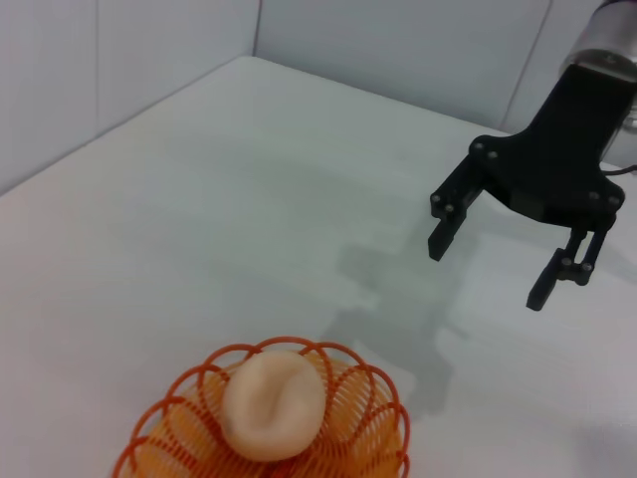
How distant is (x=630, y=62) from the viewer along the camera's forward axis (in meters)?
0.37

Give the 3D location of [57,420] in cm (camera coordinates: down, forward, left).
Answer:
(10.4, 35.5, 14.8)

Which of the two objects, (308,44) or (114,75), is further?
(308,44)

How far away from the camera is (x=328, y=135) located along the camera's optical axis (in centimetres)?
72.8

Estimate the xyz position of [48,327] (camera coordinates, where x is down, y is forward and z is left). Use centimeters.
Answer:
(5.7, 41.0, 17.6)

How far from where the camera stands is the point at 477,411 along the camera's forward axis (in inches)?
16.54

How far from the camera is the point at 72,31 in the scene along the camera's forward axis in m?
0.53

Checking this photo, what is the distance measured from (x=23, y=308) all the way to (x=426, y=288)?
1.027ft

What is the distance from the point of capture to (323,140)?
71.3cm

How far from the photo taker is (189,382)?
15.30 inches

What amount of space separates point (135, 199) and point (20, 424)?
245 millimetres

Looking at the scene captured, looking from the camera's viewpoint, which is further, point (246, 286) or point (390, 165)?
point (390, 165)

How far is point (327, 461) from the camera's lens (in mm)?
344

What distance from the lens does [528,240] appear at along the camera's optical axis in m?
0.62

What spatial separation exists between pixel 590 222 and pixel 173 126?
47.0 cm

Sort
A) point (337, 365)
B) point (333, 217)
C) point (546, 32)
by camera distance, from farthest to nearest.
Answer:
1. point (546, 32)
2. point (333, 217)
3. point (337, 365)

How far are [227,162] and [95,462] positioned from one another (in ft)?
1.17

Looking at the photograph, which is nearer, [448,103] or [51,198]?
[51,198]

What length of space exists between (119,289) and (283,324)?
0.405 feet

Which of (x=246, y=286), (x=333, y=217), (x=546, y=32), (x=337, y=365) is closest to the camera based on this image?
(x=337, y=365)

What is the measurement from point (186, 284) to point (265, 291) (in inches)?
2.40

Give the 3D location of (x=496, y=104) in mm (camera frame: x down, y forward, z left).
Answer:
(-190, 844, -255)

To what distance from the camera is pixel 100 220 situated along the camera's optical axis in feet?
1.69
